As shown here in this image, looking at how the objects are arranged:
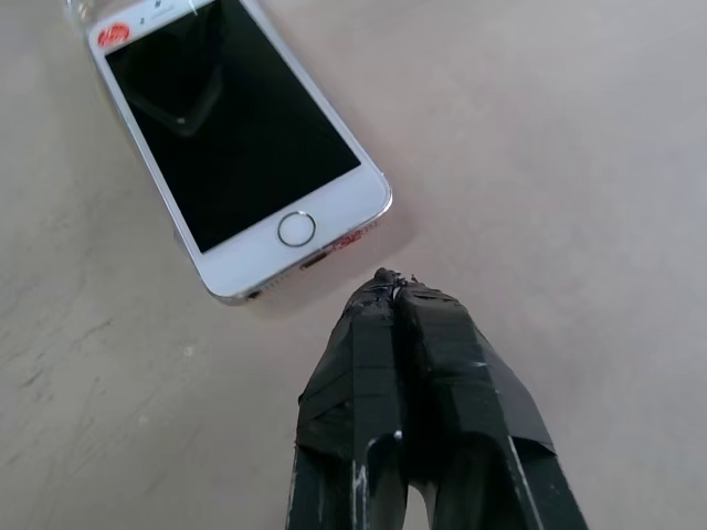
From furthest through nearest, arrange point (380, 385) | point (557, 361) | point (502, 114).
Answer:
point (502, 114), point (557, 361), point (380, 385)

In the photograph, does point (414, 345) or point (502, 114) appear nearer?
point (414, 345)

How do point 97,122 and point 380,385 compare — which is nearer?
point 380,385

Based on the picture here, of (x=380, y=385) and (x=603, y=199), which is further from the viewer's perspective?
(x=603, y=199)

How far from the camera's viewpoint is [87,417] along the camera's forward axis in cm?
12.1

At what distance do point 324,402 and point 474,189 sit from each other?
9.5 centimetres

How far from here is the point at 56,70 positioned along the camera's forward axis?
0.156 metres

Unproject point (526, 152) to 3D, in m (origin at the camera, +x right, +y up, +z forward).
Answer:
(0.056, 0.035, 0.136)

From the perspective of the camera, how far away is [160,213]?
138 millimetres

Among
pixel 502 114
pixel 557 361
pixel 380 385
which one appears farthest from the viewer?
pixel 502 114

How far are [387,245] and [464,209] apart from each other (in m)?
0.027

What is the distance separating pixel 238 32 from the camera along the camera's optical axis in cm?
15.0

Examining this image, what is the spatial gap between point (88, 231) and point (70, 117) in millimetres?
45

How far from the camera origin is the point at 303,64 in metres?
0.152

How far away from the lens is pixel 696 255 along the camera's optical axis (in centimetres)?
12.2

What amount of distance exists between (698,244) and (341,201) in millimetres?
103

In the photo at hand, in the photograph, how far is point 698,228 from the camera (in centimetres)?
12.5

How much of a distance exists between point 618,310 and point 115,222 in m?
0.153

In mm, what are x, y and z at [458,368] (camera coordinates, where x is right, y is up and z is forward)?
(16, -15, 63)

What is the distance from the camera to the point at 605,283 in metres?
0.123

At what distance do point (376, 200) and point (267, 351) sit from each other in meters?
0.053

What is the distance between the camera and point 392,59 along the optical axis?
15.0 centimetres

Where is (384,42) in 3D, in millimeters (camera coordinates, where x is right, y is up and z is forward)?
(13, 78, 153)
